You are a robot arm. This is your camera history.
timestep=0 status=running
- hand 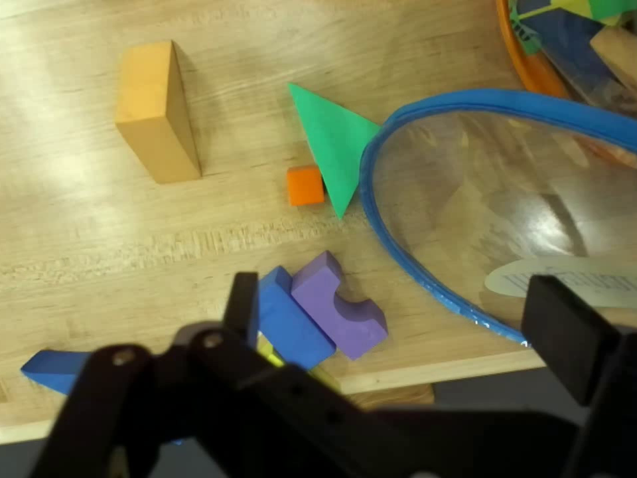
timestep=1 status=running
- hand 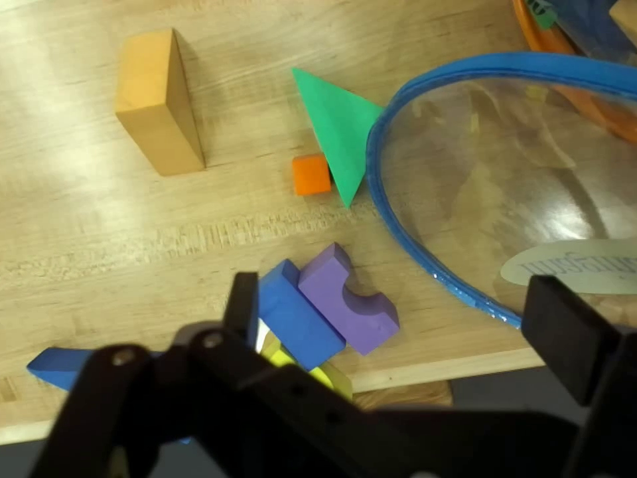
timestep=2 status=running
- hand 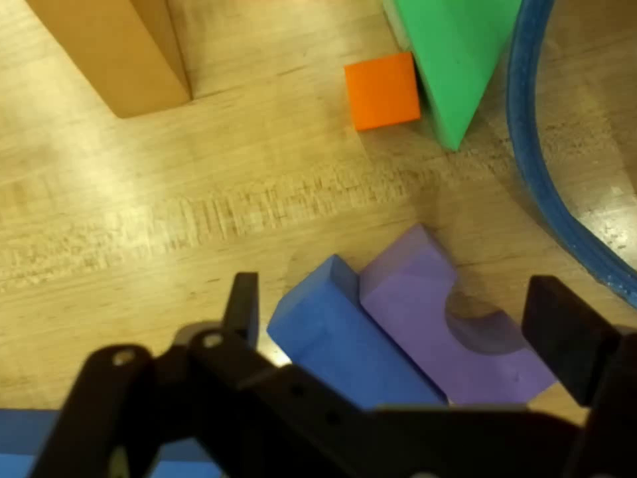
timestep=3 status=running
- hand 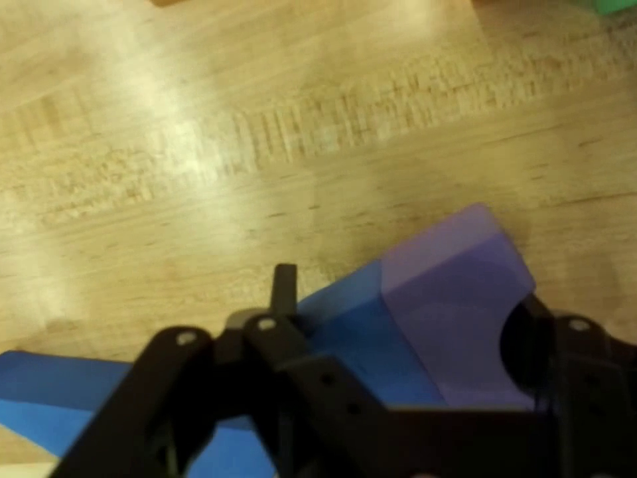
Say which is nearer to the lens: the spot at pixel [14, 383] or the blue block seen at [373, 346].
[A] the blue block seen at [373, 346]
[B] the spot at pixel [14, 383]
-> [A] the blue block seen at [373, 346]
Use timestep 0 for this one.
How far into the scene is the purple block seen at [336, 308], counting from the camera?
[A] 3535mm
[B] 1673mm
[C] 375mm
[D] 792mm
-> [C] 375mm
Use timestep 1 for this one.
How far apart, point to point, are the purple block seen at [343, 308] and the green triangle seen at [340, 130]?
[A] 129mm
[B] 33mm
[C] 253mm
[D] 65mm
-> [A] 129mm
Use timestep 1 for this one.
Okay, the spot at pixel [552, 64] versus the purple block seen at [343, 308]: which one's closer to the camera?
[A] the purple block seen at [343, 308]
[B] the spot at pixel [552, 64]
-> [B] the spot at pixel [552, 64]
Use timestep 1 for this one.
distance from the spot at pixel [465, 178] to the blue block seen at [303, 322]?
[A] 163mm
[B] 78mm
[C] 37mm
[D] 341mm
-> [A] 163mm
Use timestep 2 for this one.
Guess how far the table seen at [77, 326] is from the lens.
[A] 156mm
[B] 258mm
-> [B] 258mm
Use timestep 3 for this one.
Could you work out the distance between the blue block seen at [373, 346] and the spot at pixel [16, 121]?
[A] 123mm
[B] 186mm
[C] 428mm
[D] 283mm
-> [B] 186mm
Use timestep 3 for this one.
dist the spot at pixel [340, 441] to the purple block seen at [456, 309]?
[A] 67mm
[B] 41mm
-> [A] 67mm
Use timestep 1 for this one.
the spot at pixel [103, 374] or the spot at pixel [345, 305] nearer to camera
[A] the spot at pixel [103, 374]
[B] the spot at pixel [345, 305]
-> [A] the spot at pixel [103, 374]
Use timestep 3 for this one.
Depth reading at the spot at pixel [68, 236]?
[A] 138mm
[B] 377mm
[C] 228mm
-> [C] 228mm
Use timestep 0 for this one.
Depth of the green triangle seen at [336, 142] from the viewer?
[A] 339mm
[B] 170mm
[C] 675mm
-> [A] 339mm
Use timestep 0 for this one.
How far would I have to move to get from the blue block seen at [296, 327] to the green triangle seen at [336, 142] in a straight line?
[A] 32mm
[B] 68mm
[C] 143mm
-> [C] 143mm
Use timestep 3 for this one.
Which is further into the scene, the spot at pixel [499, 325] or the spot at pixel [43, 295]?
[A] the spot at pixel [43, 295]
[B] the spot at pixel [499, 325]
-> [A] the spot at pixel [43, 295]
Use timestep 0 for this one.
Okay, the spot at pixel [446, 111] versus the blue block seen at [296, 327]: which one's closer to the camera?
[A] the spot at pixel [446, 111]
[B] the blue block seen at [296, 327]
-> [A] the spot at pixel [446, 111]
